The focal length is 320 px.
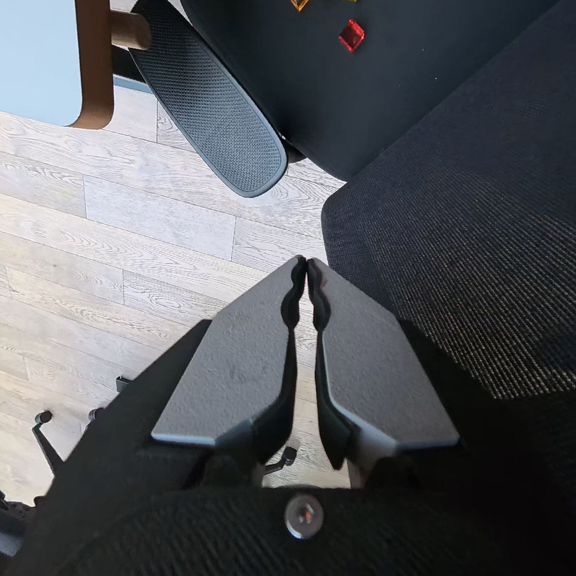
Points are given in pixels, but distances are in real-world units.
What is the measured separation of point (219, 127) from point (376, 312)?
0.380m

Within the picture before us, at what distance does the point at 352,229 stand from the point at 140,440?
0.228 metres

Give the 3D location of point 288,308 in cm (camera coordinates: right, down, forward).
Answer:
(0.1, 0.7, 10.2)

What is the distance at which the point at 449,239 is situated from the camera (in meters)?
0.179

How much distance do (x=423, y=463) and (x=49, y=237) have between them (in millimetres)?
1669

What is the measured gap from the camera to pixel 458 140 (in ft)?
0.753

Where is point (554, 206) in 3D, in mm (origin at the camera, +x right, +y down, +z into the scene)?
(126, -38, 143)

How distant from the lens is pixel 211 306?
4.182 feet

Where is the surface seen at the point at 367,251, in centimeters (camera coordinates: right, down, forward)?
(5.9, -2.6, 23.0)

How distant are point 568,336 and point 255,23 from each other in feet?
1.833

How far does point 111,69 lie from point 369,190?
238 mm

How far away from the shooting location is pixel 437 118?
0.282m

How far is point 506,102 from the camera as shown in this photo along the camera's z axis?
0.217m

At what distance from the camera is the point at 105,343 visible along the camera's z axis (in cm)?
152.4

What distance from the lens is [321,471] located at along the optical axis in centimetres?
143.0

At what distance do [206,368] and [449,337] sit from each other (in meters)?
0.116

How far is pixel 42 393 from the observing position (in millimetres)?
1808

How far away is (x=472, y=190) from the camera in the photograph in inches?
7.37
